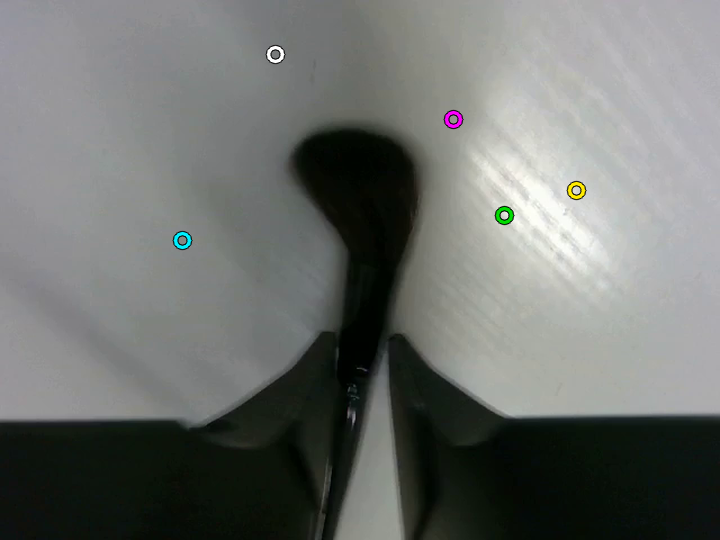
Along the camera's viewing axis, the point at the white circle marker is 4.6 in out.
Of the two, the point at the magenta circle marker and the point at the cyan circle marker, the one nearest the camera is the point at the magenta circle marker.
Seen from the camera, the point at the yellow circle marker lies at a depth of 4.9 in.
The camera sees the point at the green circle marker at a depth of 5.1 in.
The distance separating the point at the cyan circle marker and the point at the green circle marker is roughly 3.9 in.
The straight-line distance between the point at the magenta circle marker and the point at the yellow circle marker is 1.6 in.
